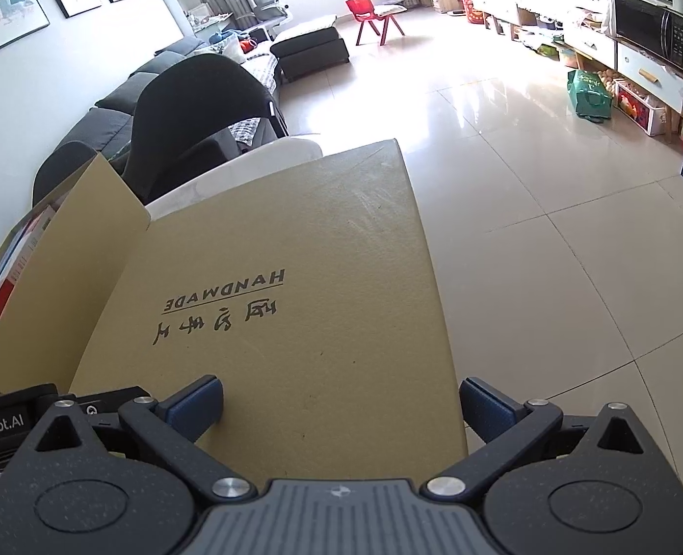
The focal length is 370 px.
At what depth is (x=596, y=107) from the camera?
132.1 cm

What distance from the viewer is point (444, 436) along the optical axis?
10.3 cm

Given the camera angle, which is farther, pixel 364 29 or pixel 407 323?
pixel 364 29

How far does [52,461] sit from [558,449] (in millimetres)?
119

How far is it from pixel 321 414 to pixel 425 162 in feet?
4.978

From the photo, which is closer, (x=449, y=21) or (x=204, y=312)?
(x=204, y=312)

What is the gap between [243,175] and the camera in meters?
0.395

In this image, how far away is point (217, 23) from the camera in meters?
2.982

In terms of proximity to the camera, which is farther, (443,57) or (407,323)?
(443,57)

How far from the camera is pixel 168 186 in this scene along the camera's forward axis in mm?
1052

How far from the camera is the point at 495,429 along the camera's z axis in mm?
95

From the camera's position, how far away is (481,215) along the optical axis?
1.208 meters

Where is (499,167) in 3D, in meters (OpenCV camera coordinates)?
(0.639, -0.452, 1.344)

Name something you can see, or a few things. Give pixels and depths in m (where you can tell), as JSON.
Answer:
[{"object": "dark chair", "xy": [199, 102], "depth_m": 0.891}, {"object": "lid", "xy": [287, 259]}, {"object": "box wall", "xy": [66, 259], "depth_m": 0.275}]

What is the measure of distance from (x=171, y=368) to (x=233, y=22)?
4484 mm

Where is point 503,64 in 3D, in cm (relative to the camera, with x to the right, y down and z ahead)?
(106.4, -141.6, 195.3)

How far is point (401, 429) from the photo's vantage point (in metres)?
0.111

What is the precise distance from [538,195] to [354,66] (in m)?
2.021
